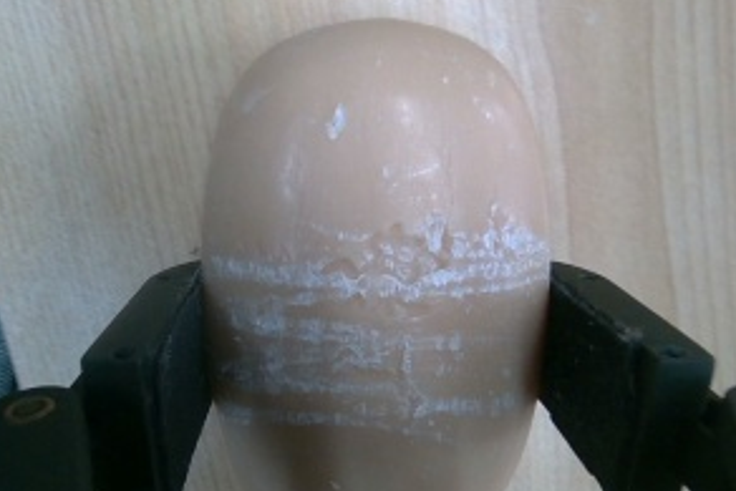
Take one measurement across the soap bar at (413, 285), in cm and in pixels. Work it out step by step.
Actual size ≈ 5.1 cm
Endpoints: (205, 285), (548, 285)
Size in pixels = 548 - 205 = 343 px
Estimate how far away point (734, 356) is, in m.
0.12
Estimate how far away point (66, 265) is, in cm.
10.8
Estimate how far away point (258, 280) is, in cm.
7.5
